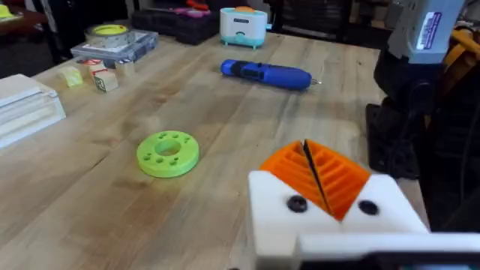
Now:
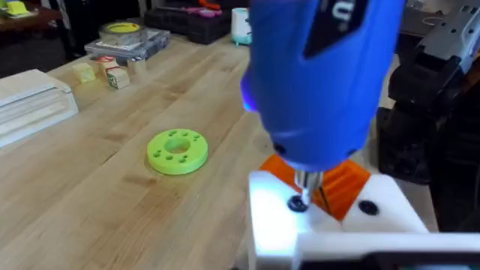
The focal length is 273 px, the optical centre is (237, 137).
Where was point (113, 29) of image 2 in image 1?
[100, 31]
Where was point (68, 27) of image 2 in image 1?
[54, 30]
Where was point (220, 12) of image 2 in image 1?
[209, 12]
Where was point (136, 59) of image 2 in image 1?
[124, 61]
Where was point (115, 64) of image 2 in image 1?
[103, 67]
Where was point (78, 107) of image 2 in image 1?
[65, 112]
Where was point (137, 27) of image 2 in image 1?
[124, 29]
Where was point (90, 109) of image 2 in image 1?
[77, 113]
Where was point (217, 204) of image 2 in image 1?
[210, 205]
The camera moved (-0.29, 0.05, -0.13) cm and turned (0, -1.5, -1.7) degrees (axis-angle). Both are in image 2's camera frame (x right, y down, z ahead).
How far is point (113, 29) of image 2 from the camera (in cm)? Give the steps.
Same point in image 1: (100, 31)
Lens distortion: small
With the camera's turn undone = (100, 31) rotated by (0, 1.5, 1.7) degrees = (112, 28)
Parallax in x = 112 - 113 = -1 px, too small to triangulate
Depth ≈ 67.8 cm
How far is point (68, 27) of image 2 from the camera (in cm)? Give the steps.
Same point in image 1: (54, 30)
Lens distortion: small
With the camera's turn undone = (54, 30) rotated by (0, 1.5, 1.7) degrees = (67, 27)
Parallax in x = 67 - 68 = -1 px, too small to triangulate
Depth ≈ 243.9 cm
